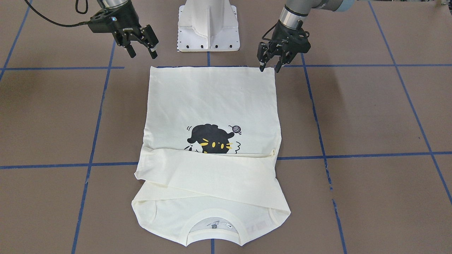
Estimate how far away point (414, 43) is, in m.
1.12
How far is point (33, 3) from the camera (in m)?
1.10
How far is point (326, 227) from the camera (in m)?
0.75
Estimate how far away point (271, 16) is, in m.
1.13
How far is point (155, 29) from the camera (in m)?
1.07
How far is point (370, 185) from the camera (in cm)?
82.1
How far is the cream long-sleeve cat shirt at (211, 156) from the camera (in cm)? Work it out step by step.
True span ≈ 65.6 cm
Endpoints: (211, 66), (211, 245)
Span in pixels = 245 - 66 = 179 px
Focal length ≈ 240 px
Distance = focal length · true span / span in pixels = 240 · 65.6 / 179 = 88.0 cm
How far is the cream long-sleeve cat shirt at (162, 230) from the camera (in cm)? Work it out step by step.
True span ≈ 18.7 cm
Endpoints: (136, 214), (188, 246)
Span in pixels = √((188 - 136)² + (246 - 214)²) = 61 px
Distance = focal length · true span / span in pixels = 240 · 18.7 / 61 = 73.6 cm
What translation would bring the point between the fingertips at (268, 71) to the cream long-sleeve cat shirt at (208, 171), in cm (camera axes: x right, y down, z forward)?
-21.0, 35.1, -6.6
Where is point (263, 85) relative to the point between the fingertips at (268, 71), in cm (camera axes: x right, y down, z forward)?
-0.4, 3.6, 9.3
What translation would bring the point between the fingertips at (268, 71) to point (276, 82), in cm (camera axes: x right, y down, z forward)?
4.8, 2.2, 9.9
